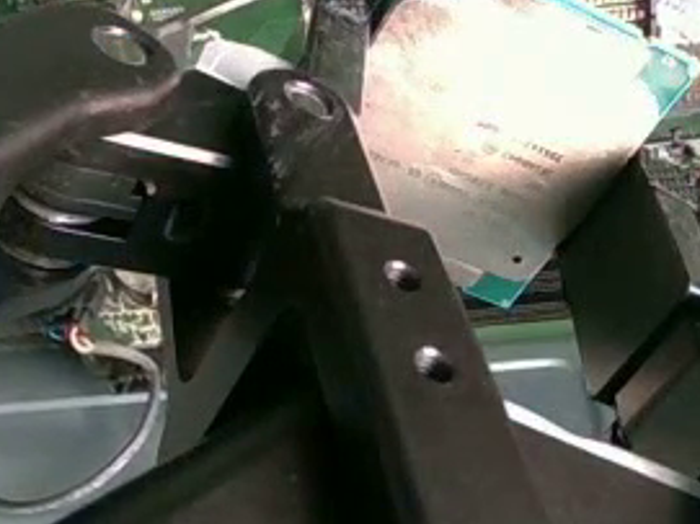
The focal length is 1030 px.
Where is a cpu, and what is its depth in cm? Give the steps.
Position in the image: (515, 112)
Edges: (364, 64), (603, 187)
Apparent size = √((603 − 364)² + (187 − 64)²) = 269 px
Actual size ≈ 3.8 cm
Distance from the camera = focal length × actual size / apparent size = 1030 × 3.8 / 269 = 14.6 cm
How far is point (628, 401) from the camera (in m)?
0.128
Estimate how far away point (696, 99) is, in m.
0.230
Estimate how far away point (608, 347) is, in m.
0.134
